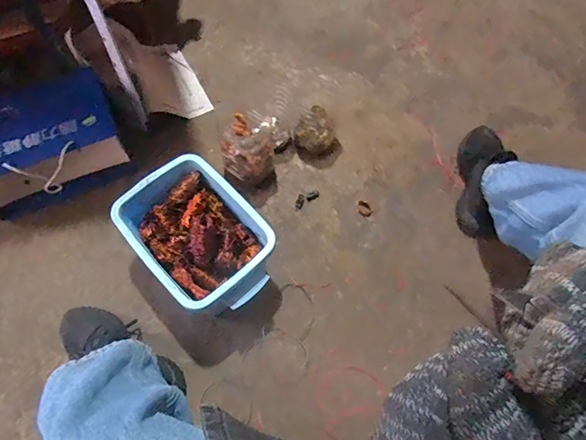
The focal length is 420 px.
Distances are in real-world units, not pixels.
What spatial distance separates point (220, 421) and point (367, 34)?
3.354 ft

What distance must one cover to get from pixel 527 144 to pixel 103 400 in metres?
1.003

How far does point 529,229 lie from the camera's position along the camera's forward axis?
594mm

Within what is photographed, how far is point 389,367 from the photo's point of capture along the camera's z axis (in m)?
0.769

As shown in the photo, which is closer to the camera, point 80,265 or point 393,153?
point 80,265

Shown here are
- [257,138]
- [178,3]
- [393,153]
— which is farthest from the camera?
[178,3]

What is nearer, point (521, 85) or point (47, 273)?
point (47, 273)

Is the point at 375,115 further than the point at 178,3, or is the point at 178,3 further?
the point at 178,3

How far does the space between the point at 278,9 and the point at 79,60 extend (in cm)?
53.9

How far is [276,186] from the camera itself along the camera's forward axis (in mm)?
931

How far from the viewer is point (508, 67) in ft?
3.323

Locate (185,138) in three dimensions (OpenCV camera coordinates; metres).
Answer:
(-0.253, -0.192, 0.978)

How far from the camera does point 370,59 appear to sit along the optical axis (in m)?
1.079

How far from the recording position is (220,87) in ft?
3.289

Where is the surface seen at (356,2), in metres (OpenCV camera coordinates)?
(0.173, -0.597, 1.141)

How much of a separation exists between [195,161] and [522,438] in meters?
0.700

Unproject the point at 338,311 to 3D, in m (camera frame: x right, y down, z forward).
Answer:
(0.089, 0.180, 0.818)

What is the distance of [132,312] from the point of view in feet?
2.658

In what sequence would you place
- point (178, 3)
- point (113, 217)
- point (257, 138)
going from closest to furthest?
1. point (113, 217)
2. point (257, 138)
3. point (178, 3)

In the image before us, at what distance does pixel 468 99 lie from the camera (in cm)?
100.8

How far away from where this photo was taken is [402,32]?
3.652 feet

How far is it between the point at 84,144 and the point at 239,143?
1.044 ft

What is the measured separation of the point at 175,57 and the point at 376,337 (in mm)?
819
